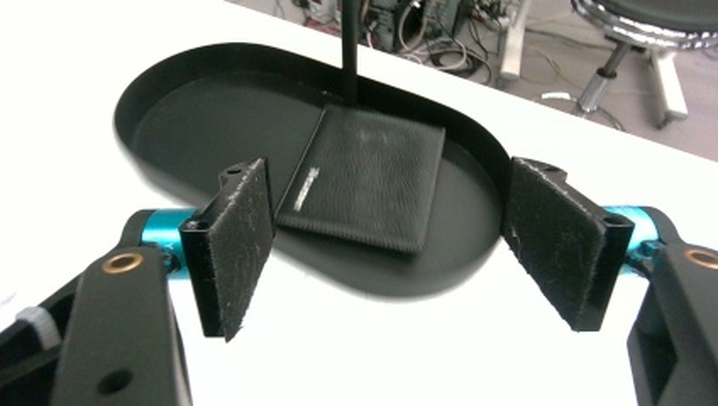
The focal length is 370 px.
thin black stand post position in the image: column 347, row 51
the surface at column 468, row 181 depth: 26.4 cm
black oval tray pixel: column 170, row 85
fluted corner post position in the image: no fluted corner post in view
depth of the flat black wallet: 24.4 cm
